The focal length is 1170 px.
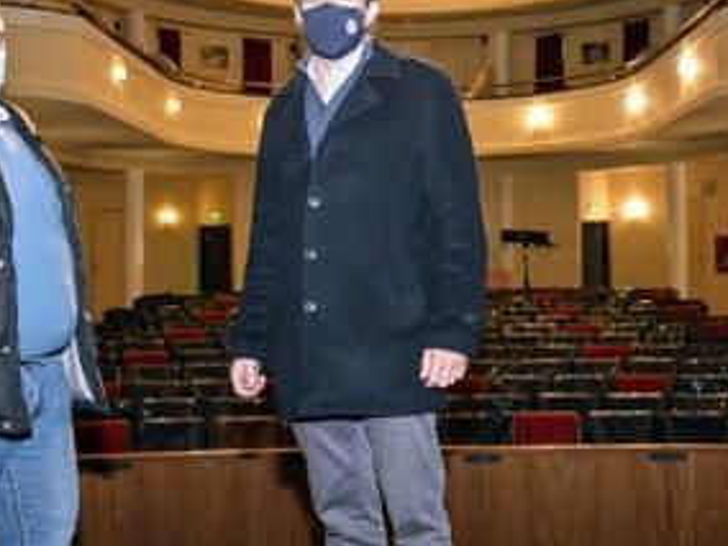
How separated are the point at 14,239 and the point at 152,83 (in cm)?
1673

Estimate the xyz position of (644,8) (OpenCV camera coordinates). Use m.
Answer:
(5.83, -5.46, 24.44)

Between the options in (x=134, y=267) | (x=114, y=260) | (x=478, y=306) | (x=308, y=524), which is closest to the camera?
(x=478, y=306)

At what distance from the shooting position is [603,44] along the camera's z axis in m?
25.6

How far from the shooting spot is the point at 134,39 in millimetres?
24154

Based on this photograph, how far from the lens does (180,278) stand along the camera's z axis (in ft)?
87.3

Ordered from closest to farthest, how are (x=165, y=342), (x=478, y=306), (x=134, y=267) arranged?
(x=478, y=306) → (x=165, y=342) → (x=134, y=267)

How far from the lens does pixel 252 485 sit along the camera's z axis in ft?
20.4

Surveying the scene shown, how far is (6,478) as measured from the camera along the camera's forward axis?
2.77 metres

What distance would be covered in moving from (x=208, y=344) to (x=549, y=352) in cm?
383

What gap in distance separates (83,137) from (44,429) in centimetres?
1633

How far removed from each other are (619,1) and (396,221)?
2295 centimetres

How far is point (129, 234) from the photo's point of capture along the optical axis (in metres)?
21.8

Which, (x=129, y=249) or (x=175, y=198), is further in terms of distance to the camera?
(x=175, y=198)

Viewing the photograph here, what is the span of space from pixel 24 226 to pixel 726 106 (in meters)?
13.4

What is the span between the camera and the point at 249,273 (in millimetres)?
2964

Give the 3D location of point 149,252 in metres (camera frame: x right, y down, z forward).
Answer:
(-4.81, -0.44, 26.68)

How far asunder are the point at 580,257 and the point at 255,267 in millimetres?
23593

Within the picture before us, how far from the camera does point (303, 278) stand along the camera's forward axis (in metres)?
2.79

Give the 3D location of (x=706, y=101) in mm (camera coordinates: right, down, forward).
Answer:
(4290, -2145, 14670)

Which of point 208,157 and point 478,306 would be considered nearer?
point 478,306

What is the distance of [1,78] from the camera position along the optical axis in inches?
109

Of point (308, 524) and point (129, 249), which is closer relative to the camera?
point (308, 524)
